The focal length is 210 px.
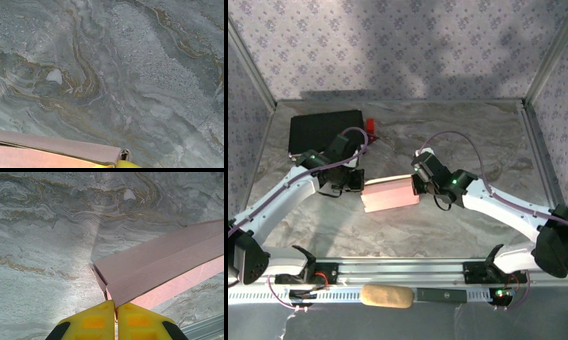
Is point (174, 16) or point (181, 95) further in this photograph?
point (174, 16)

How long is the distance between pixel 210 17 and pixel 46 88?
0.22 meters

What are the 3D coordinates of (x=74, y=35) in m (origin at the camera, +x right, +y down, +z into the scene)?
(-0.048, -0.062, 0.277)

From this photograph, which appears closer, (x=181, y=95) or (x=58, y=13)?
(x=181, y=95)

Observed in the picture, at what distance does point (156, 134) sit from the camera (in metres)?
0.23

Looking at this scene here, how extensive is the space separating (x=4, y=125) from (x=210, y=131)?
0.24 metres

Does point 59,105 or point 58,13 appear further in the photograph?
point 58,13

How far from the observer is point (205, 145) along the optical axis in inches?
8.73

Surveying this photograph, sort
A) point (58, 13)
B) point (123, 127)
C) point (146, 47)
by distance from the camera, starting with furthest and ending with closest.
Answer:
point (58, 13) → point (146, 47) → point (123, 127)

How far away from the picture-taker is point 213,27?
26.0 cm

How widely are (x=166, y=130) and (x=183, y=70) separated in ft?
0.24

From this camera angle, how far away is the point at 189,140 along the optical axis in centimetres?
22.5

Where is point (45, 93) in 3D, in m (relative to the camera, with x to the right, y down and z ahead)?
(-0.081, 0.012, 0.258)

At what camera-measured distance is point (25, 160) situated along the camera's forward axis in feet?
0.35

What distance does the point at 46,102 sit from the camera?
25.5 cm

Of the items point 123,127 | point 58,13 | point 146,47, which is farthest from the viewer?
point 58,13

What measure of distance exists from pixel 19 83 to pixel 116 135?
0.14 meters

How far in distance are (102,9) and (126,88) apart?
0.367 ft

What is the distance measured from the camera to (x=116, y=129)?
0.24 metres

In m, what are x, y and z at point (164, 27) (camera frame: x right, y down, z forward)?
(0.065, -0.070, 0.266)

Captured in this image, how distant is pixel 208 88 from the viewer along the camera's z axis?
0.24 m

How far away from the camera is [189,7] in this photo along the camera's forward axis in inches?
10.66
